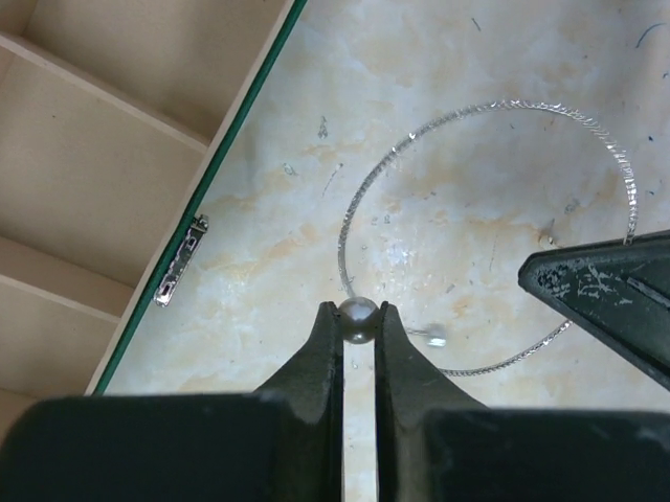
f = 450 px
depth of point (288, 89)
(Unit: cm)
20.9 centimeters

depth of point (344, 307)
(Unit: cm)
13.3 centimeters

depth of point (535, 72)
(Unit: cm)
23.0 centimeters

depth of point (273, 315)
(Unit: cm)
24.3 centimeters

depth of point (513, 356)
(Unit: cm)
28.6 centimeters

